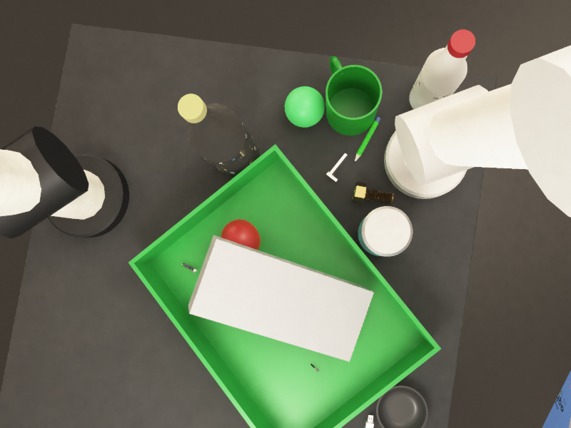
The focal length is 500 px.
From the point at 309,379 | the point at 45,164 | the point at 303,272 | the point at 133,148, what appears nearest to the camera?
the point at 45,164

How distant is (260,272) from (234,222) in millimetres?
111

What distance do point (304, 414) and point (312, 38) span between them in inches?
46.38

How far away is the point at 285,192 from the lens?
85.9 centimetres

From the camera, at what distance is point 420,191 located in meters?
0.808

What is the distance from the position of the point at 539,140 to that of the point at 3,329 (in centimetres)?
173.4

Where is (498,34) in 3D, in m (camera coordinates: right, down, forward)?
(0.655, -0.552, 1.548)

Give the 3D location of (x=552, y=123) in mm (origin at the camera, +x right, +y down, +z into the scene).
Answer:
(155, -53, 291)

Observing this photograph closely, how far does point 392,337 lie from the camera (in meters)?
0.826

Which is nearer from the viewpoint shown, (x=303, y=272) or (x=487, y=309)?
(x=303, y=272)

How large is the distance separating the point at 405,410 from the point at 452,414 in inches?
30.51

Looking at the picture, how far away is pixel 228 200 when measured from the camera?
867 mm

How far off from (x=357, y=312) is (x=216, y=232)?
10.79 inches

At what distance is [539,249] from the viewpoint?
4.889 ft

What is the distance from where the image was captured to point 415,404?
2.668ft

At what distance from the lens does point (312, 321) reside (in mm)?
762

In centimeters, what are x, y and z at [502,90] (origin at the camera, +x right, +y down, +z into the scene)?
(18.7, -10.6, 43.3)

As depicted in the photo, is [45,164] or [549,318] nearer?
[45,164]

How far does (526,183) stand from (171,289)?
1142 mm

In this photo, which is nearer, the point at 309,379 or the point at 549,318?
the point at 309,379

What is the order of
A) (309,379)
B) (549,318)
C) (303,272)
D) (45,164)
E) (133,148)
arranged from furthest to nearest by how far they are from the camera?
(549,318)
(133,148)
(309,379)
(303,272)
(45,164)

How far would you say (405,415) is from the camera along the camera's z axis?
2.670 feet

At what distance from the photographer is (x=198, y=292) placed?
722 mm
